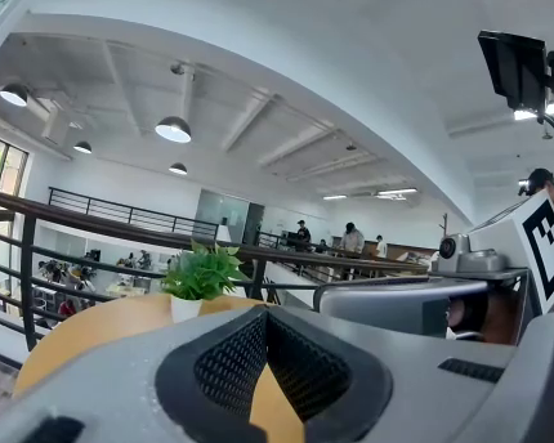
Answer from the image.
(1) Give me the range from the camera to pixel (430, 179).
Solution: As far as I can tell, pixel (430, 179) is 2.35 m from the camera.
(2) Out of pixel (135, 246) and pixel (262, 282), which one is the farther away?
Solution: Between pixel (135, 246) and pixel (262, 282), the object deeper in the scene is pixel (135, 246).
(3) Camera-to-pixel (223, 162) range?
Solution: In camera coordinates, pixel (223, 162) has a depth of 6.42 m.
